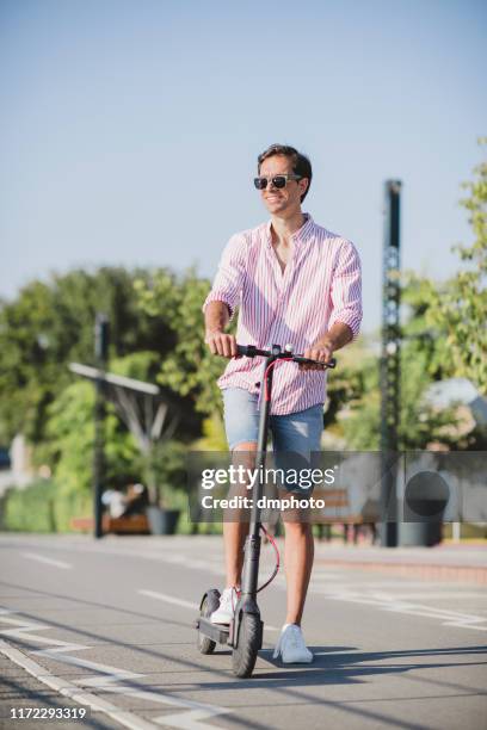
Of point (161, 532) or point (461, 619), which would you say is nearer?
point (461, 619)

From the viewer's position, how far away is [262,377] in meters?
4.86

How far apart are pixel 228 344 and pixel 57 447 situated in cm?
4483

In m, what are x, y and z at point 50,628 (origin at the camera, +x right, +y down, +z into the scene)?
(-1.11, 1.52, 6.60)

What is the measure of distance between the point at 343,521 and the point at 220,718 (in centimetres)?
642

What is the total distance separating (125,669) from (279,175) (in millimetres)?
2283

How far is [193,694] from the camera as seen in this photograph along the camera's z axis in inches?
170

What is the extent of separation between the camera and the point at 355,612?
7.94 m

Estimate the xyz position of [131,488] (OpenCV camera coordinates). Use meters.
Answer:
(-4.34, 4.80, 44.59)

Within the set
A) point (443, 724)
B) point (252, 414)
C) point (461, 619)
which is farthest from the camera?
point (461, 619)

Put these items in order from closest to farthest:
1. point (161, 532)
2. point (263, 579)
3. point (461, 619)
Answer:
point (461, 619) < point (263, 579) < point (161, 532)

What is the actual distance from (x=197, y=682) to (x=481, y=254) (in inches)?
439

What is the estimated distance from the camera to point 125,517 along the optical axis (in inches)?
1460

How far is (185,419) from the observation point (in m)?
46.1

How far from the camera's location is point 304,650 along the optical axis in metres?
5.07

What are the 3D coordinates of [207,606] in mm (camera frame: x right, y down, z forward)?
(-166, 1103, 5230)

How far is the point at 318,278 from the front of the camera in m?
5.25

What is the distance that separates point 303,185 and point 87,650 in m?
2.48

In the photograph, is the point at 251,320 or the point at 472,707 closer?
the point at 472,707

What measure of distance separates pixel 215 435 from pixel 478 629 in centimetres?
2574

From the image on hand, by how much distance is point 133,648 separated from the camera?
5.72 m

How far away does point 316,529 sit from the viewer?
27.3 m

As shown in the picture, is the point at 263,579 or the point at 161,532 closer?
the point at 263,579
